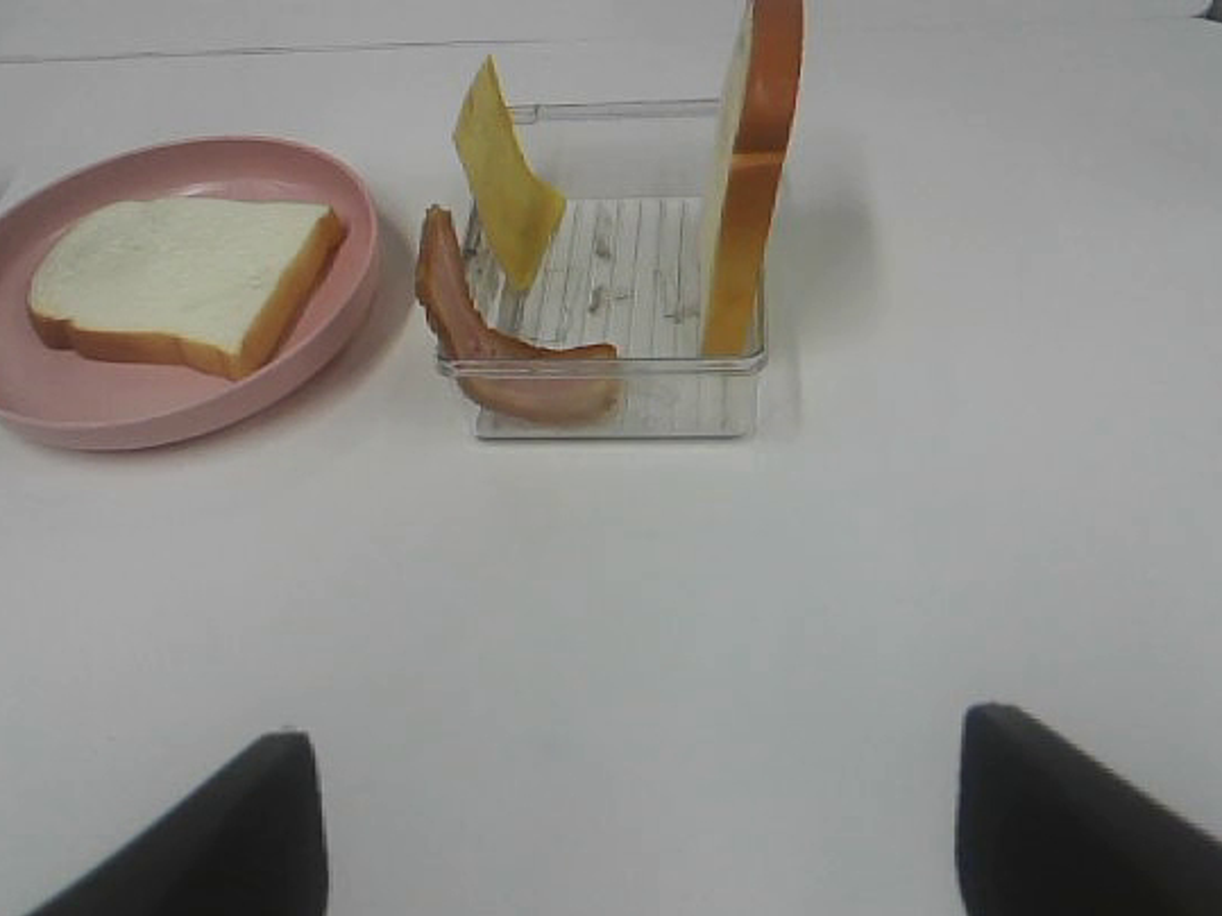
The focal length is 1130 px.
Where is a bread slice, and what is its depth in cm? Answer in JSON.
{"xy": [187, 282], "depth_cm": 51.5}
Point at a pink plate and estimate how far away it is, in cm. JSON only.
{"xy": [62, 397], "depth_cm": 50.3}
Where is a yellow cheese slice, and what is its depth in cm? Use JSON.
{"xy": [520, 209], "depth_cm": 54.2}
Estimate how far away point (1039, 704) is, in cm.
38.6
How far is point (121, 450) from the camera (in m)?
0.488
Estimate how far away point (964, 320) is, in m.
0.510
